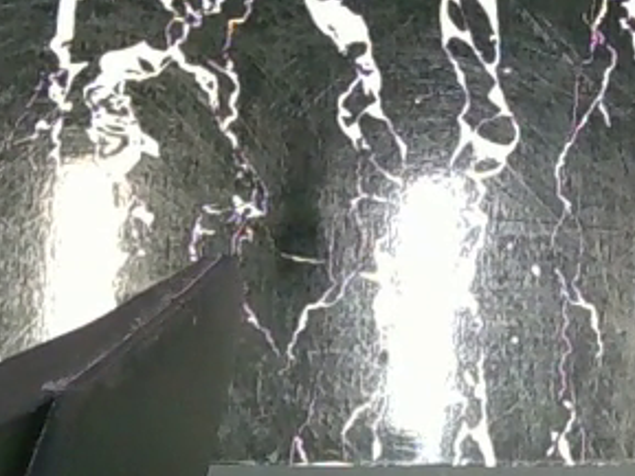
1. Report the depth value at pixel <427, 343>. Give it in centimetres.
34.8 cm
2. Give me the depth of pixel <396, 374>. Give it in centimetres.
34.8 cm
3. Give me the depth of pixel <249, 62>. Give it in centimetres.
33.6 cm
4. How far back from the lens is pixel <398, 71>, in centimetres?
34.0 cm
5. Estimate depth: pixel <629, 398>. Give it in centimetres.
35.5 cm
